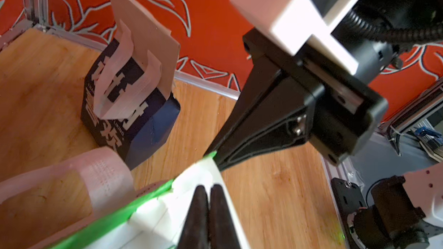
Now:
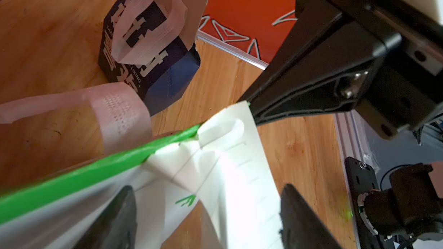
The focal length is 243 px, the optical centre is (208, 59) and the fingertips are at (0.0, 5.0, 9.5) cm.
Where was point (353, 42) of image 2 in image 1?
[290, 94]
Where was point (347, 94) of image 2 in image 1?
[297, 131]
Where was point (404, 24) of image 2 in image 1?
[328, 75]
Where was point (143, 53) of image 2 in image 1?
[124, 107]
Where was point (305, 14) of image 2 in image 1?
[255, 70]
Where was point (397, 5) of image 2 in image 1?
[321, 60]
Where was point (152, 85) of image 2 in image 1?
[135, 136]
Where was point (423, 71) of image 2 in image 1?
[346, 111]
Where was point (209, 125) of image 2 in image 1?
[181, 179]
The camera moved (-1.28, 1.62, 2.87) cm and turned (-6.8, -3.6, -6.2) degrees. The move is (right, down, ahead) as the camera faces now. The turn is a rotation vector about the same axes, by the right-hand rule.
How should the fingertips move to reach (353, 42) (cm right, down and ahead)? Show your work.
Match in image 1: (290, 94)
Lens distortion: small
With the camera's turn undone = (290, 94) rotated by (6.8, 3.6, 6.2) degrees = (303, 75)
Shift in x = 303 - 353 = -50 px
Pixels from centre = 303 - 208 = 95 px
Depth = (focal length * move right - pixels from centre * move ahead) / shift = (243 * (-1.28) - 95 * 2.87) / (-50) = (-311.04 - 272.65) / (-50) = -583.69 / (-50) = 11.7 cm
Right of the camera = (x - centre x) * depth / focal length = (353 - 208) * 11.7 / 243 = 7.0 cm
Down from the camera = (y - centre y) * depth / focal length = (42 - 59) * 11.7 / 243 = -0.8 cm
Offset = (right, down, depth) - fingertips = (7.0, -0.8, 11.7) - (0.0, 5.0, 9.5) = (7.0, -5.8, 2.2) cm
Between the fingers? no
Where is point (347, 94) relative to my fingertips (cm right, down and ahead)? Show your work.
Match in image 1: (297, 131)
Lens distortion: small
With the camera's turn undone = (297, 131) rotated by (6.8, 3.6, 6.2) degrees = (305, 112)
Shift in x = 305 - 347 = -42 px
Pixels from centre = 305 - 208 = 97 px
Depth = (focal length * move right - pixels from centre * move ahead) / shift = (243 * (-1.28) - 97 * 2.87) / (-42) = (-311.04 - 278.39) / (-42) = -589.43 / (-42) = 14.0 cm
Right of the camera = (x - centre x) * depth / focal length = (347 - 208) * 14.0 / 243 = 8.0 cm
Down from the camera = (y - centre y) * depth / focal length = (94 - 59) * 14.0 / 243 = 2.0 cm
Offset = (right, down, depth) - fingertips = (8.0, 2.0, 14.0) - (0.0, 5.0, 9.5) = (8.0, -3.0, 4.5) cm
Between the fingers? no
